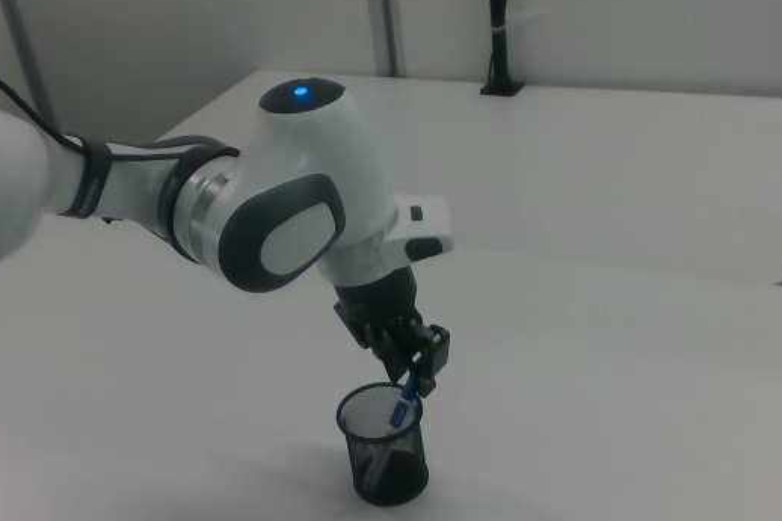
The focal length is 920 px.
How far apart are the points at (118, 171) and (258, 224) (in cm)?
13.2
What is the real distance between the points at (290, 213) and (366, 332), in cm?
24.1
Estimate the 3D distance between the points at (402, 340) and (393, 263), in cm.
10.7
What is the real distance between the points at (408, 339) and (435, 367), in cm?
4.5
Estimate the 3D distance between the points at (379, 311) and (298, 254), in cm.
14.4
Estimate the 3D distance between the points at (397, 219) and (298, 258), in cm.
12.1
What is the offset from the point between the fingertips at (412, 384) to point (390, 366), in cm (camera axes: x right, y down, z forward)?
-2.4, -1.9, -0.3
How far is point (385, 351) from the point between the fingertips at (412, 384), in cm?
4.8
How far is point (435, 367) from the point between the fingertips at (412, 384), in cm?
7.2
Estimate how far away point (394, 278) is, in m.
0.826
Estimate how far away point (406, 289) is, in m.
0.845
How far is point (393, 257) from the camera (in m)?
0.798
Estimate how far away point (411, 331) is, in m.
0.860
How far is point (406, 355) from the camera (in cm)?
89.0
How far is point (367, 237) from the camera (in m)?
0.779
